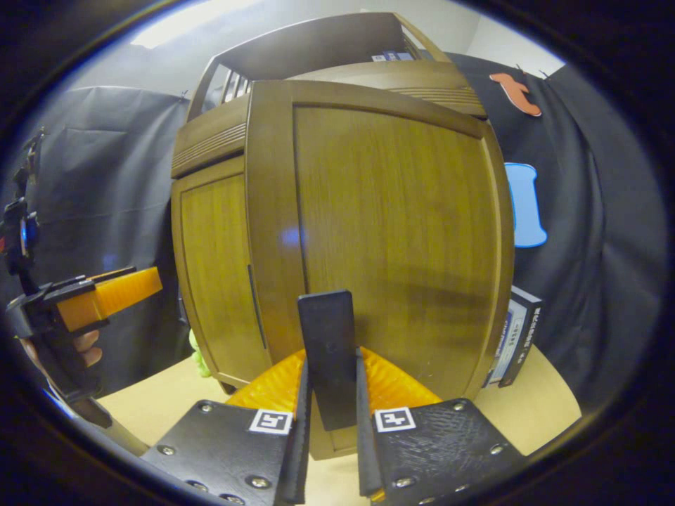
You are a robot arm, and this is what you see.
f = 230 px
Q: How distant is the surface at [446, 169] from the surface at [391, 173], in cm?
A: 7.2 cm.
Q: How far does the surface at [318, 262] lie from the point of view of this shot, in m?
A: 0.175 m.
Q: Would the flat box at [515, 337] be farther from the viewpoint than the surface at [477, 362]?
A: Yes.
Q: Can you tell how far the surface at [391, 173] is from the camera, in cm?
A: 18.1 cm.
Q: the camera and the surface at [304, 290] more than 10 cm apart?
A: Yes.
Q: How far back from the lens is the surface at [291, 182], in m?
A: 0.163 m.
